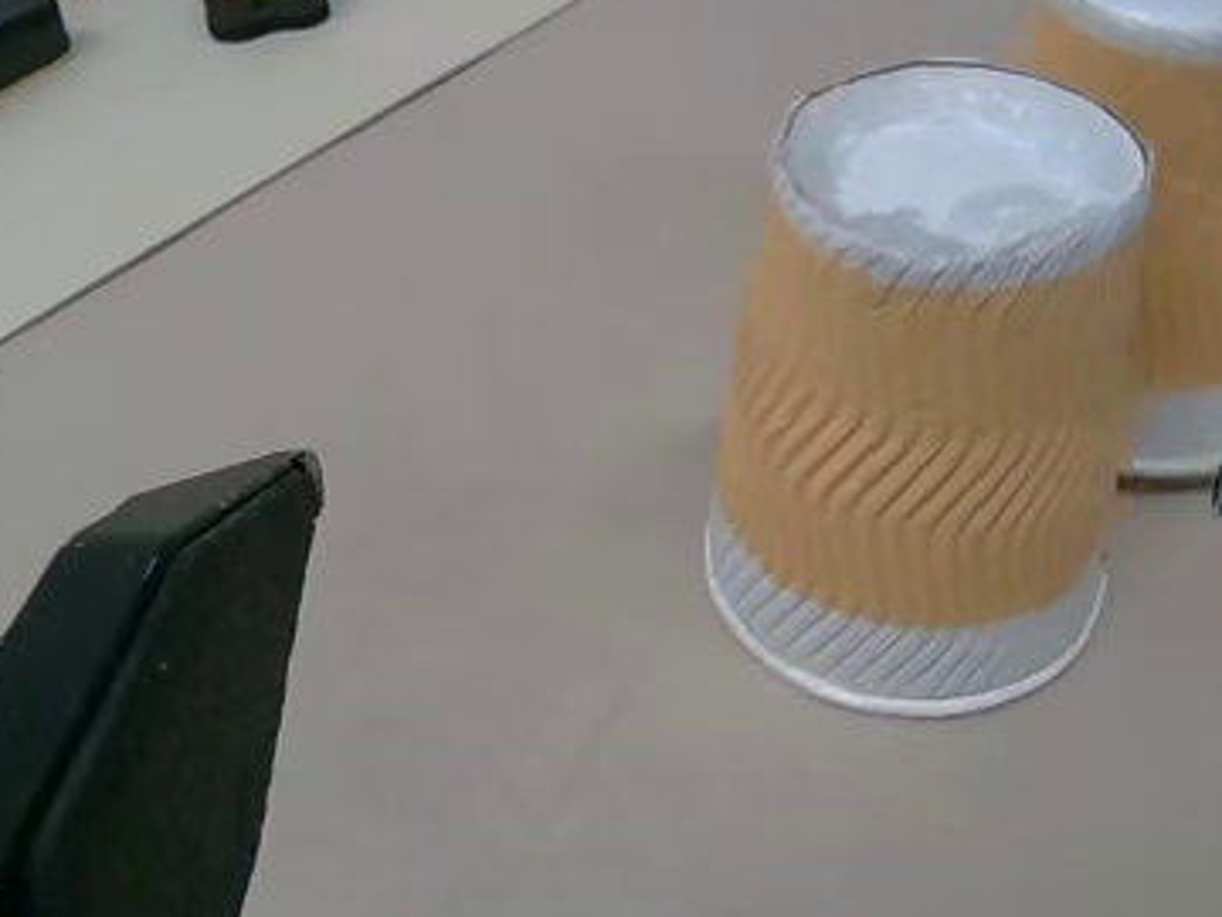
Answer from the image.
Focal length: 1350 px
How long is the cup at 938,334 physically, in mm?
close to 104 millimetres
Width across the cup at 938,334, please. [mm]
Just about 60 millimetres.
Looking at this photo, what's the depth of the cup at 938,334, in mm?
Estimated at 180 millimetres.
